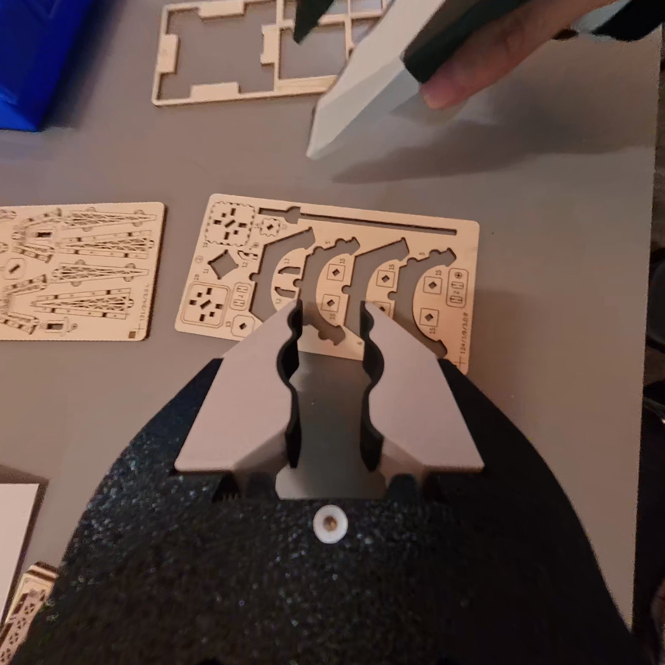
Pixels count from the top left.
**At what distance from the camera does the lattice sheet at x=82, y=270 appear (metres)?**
0.174

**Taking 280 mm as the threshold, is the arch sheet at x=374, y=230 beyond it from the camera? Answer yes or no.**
no

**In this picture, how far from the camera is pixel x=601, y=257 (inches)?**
6.1

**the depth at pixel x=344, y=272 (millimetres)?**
164

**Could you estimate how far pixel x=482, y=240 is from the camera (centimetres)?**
16.2

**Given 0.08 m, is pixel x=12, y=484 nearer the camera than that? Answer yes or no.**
no

